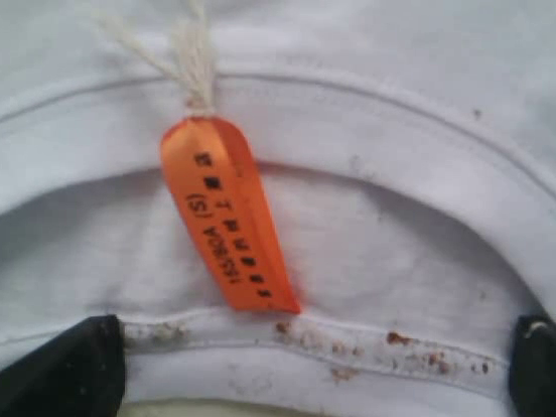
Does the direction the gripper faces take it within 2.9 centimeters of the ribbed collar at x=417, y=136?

Nope.

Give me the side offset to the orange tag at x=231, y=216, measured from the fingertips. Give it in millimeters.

left 18

